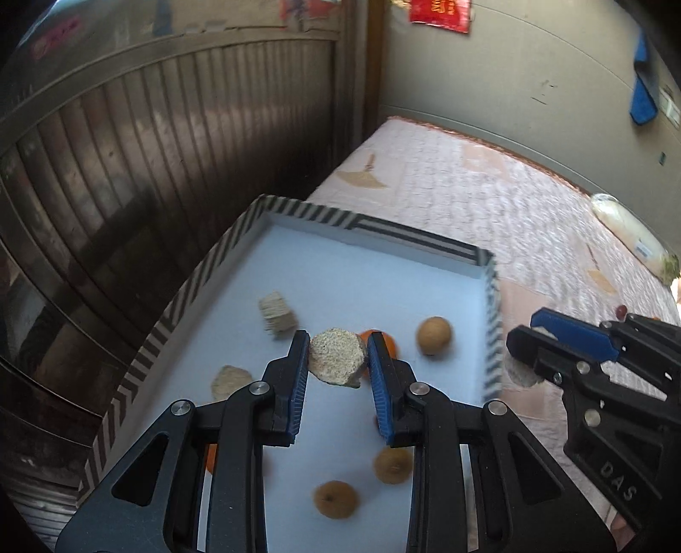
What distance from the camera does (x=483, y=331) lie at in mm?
178

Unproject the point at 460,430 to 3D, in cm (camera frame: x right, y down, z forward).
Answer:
(3.8, 4.6, 6.3)

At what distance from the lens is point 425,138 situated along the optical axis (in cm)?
45.3

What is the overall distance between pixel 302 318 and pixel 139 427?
0.157 m

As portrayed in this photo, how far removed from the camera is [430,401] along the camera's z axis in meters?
0.072

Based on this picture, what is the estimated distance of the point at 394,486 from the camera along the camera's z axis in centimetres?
12.0

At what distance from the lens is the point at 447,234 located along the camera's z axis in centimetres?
26.4

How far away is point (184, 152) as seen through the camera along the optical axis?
225mm

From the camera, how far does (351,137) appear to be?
2.171 ft

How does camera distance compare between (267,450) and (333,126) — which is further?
(333,126)

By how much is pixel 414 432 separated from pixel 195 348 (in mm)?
170

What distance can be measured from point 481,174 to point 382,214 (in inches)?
9.26

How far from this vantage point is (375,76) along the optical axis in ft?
1.859

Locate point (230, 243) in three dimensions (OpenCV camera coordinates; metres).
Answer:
(-0.091, -0.030, 0.210)

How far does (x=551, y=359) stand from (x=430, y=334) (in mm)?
88

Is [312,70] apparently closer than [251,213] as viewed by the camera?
No

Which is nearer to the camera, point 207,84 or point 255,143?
point 207,84
